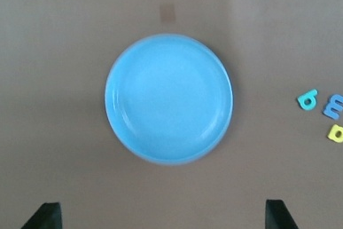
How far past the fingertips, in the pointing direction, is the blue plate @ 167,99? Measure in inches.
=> 15.1 inches
